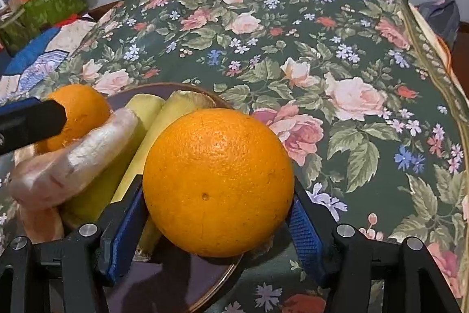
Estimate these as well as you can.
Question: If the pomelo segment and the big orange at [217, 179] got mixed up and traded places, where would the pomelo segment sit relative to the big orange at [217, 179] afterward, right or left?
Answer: right

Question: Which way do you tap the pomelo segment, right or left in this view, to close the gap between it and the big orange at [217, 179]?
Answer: right

